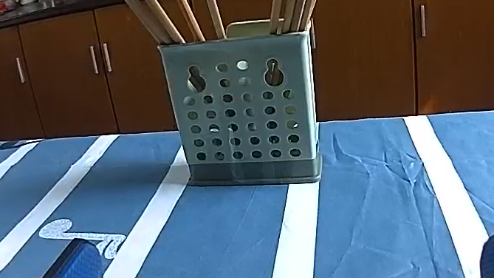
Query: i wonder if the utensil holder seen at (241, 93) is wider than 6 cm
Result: yes
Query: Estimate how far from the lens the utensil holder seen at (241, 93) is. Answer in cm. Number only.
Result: 39.9
